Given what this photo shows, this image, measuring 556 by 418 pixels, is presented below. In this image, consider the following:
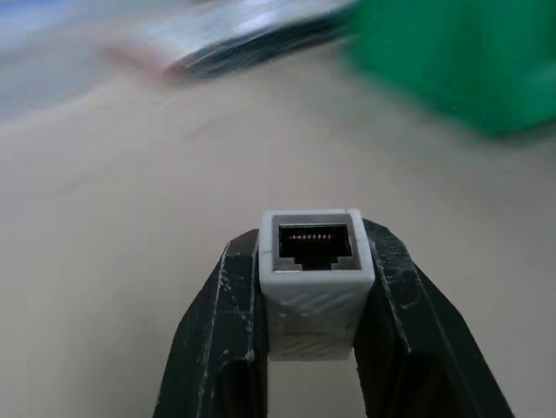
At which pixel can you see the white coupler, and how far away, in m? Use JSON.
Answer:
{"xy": [312, 268], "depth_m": 0.069}

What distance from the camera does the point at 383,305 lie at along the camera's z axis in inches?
2.45

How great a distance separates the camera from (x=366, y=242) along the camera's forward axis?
0.234 ft

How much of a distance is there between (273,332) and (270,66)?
0.236 meters

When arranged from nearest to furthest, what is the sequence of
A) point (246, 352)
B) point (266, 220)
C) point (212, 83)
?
1. point (246, 352)
2. point (266, 220)
3. point (212, 83)

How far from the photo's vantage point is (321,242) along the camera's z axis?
76 mm

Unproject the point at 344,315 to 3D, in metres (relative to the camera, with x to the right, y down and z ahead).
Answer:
(0.013, 0.020, 0.071)

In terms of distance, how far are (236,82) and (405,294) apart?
0.225 metres

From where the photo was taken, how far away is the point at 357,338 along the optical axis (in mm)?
75

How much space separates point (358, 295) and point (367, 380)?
0.016 m

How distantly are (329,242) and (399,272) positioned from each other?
15 mm

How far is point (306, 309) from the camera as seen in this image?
2.75 inches

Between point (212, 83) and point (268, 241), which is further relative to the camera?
point (212, 83)

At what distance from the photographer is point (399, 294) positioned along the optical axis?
62 mm

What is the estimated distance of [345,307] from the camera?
0.070 m

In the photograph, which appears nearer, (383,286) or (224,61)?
(383,286)

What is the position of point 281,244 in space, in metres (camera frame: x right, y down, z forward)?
(0.001, 0.007, 0.075)

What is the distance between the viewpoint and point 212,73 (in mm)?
264
